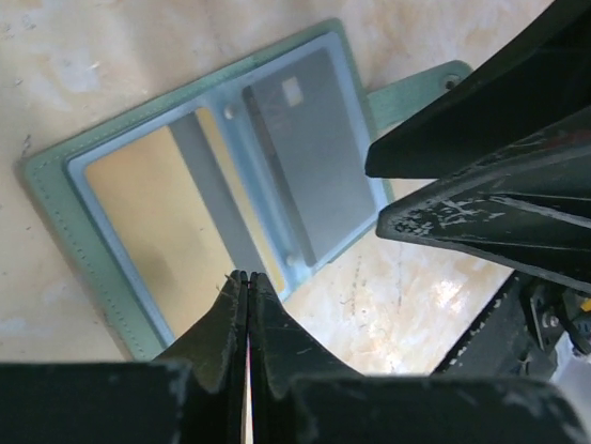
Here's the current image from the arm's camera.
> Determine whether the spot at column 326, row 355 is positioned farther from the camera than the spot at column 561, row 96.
No.
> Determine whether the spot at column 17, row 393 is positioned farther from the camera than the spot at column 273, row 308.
No.
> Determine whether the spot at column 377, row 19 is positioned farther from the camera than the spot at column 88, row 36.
Yes.
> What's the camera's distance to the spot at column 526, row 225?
Approximately 15.2 cm.
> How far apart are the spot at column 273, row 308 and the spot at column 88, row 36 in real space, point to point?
Approximately 11.3 cm.
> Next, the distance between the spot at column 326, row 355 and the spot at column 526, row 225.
Approximately 9.7 cm.
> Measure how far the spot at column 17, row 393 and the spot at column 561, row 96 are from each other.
Approximately 18.1 cm.
